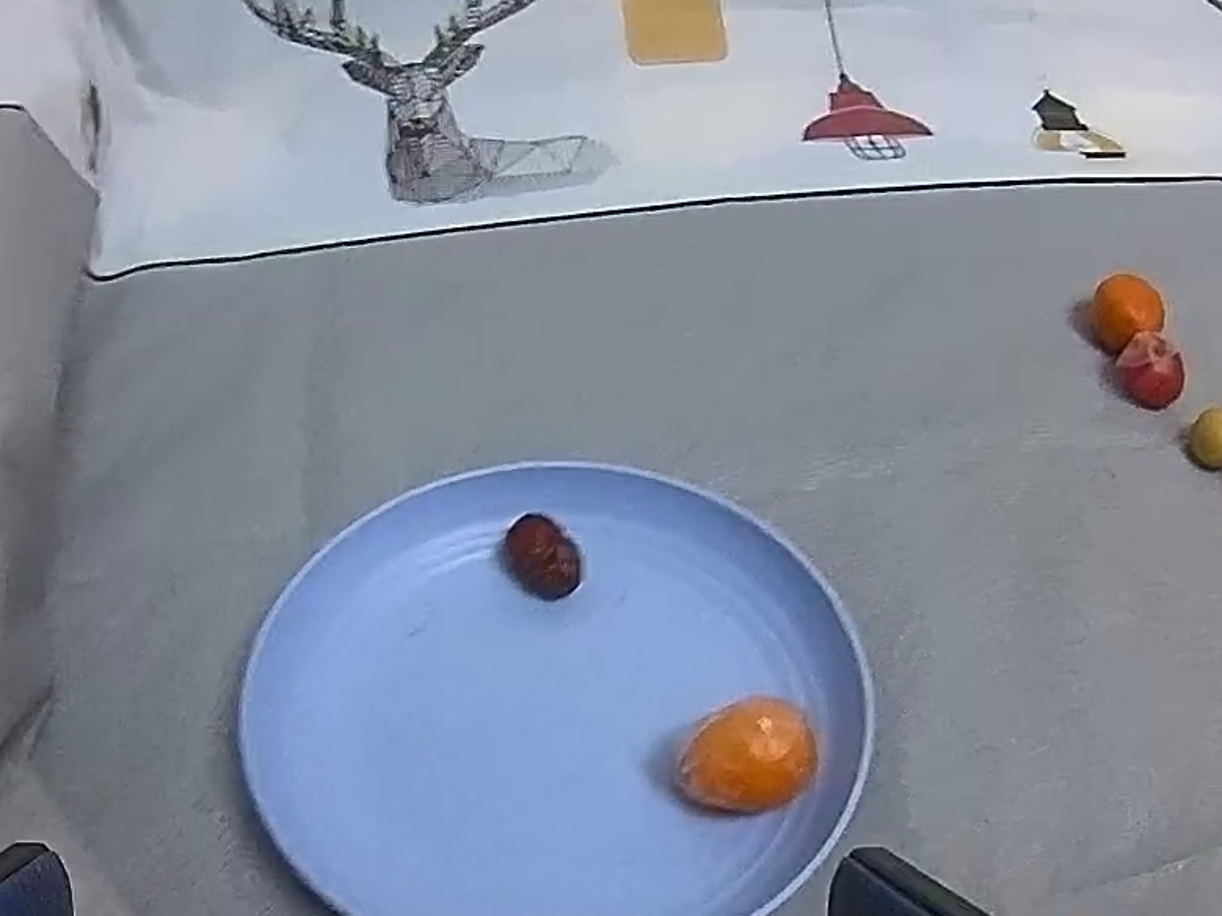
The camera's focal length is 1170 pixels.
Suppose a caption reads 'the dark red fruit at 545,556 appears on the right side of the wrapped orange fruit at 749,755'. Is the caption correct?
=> no
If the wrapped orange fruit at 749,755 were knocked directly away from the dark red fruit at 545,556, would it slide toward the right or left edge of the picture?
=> right
